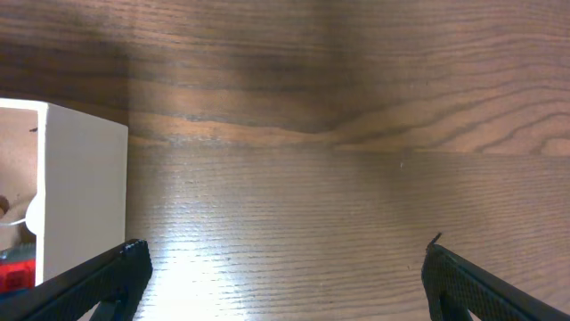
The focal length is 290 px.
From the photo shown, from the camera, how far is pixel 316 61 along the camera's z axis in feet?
0.821

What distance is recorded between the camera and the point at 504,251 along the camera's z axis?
285mm

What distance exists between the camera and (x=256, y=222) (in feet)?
0.791

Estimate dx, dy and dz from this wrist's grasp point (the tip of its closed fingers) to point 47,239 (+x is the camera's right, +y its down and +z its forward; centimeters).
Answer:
(-10.2, 0.0, 2.9)

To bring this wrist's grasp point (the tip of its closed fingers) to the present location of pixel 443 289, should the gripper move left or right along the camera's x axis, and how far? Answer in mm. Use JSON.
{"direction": "right", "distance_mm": 47}

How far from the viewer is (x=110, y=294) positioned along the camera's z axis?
78mm

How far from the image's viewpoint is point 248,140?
0.786 ft

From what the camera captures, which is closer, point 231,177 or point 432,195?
point 231,177

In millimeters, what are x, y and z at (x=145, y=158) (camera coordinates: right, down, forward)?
(-107, -1, 225)

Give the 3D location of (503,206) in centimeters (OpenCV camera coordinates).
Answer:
(22.0, 4.7, 28.5)

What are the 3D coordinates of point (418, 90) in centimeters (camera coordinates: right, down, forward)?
(12.6, -6.4, 26.8)

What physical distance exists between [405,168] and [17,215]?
1.023 ft

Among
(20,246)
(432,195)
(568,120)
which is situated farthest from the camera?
(568,120)

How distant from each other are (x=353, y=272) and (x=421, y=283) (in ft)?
0.230

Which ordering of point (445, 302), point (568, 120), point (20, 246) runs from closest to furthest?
point (445, 302) < point (20, 246) < point (568, 120)

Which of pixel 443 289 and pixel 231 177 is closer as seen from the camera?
pixel 443 289

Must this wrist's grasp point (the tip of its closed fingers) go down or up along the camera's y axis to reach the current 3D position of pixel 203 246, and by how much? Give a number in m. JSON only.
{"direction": "down", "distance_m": 0.036}

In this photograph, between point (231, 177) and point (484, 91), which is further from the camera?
point (484, 91)

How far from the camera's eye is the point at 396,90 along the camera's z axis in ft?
0.866

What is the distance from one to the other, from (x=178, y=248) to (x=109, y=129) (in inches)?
4.11

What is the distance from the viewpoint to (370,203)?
0.259 m

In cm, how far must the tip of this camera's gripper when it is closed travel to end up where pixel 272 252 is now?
15.5

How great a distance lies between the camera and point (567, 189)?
0.979ft

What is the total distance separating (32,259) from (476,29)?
0.402m

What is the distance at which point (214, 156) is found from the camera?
23.5 centimetres

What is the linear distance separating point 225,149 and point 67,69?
0.132 m

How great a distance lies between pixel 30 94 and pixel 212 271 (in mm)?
191
